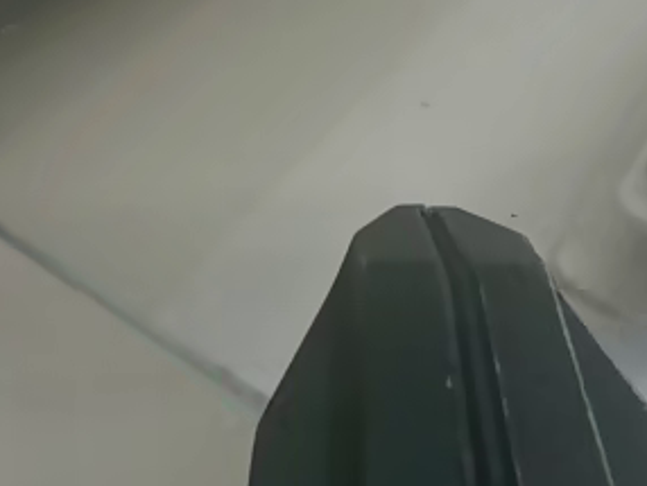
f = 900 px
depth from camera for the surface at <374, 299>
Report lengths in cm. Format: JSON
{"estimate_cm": 7.1}
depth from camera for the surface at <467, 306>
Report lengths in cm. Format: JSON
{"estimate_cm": 7.1}
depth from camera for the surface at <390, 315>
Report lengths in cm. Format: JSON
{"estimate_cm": 7.0}
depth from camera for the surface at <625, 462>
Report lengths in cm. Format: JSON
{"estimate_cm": 6.2}
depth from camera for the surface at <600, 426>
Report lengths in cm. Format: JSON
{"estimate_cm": 6.4}
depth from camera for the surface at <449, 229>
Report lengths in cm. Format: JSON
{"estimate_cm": 8.2}
